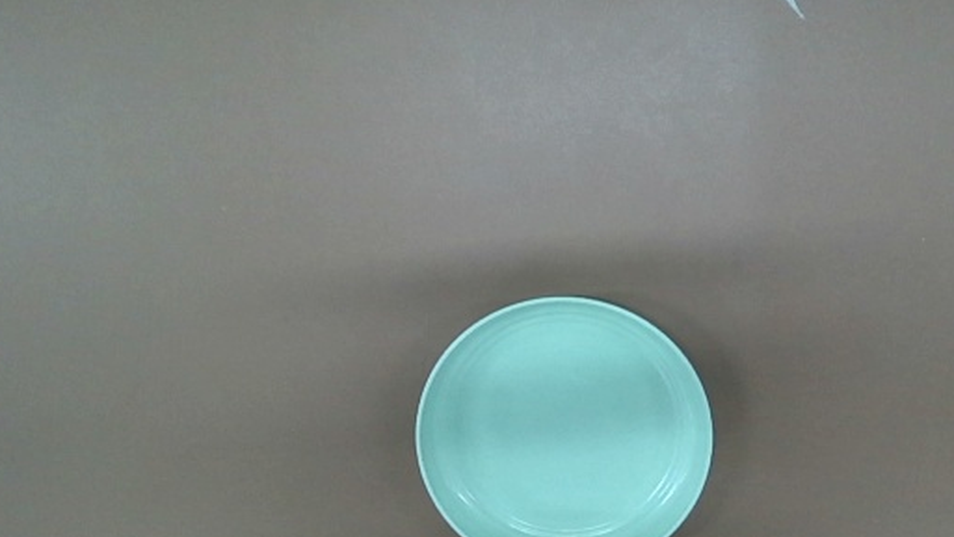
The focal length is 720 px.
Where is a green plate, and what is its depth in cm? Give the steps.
Position in the image: (566, 430)
Opposite edges: (417, 436), (711, 436)
Apparent size = 711 − 417 = 294 px
Real size ≈ 19.5 cm
Depth = focal length × real size / apparent size = 720 × 19.5 / 294 = 47.8 cm
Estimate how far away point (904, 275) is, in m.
0.480
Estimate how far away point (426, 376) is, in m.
0.497
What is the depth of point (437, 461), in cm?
48.9
